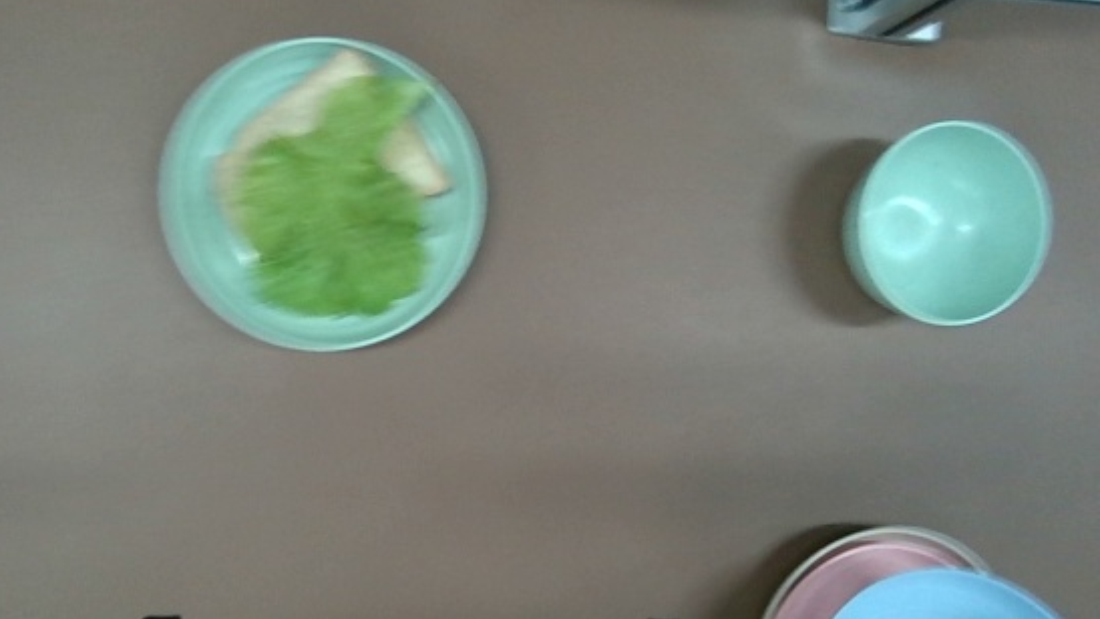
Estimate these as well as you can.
est. distance the blue plate at (212, 258) to the pink plate at (869, 555) (centimeters) ... 48.4
the blue plate at (212, 258)_width (centimeters) ... 21.1
